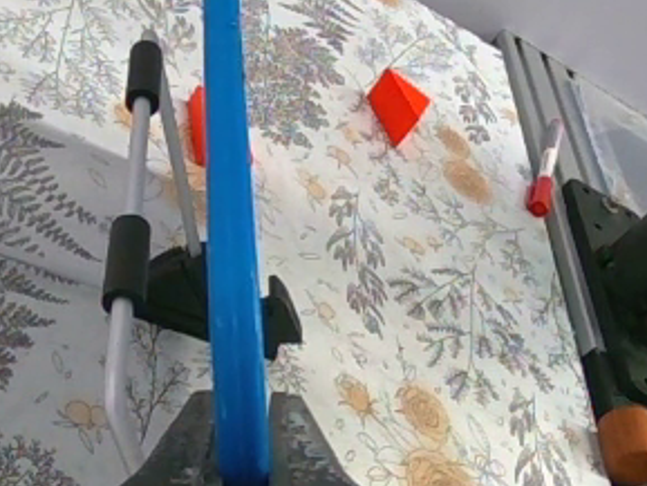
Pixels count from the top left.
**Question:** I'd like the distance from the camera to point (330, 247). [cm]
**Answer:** 48.9 cm

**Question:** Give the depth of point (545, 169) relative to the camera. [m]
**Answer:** 0.678 m

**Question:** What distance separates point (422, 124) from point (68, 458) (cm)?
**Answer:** 39.2 cm

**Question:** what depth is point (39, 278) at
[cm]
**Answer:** 36.5 cm

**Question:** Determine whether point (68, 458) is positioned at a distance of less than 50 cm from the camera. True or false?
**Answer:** true

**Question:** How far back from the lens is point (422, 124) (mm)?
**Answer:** 646 mm

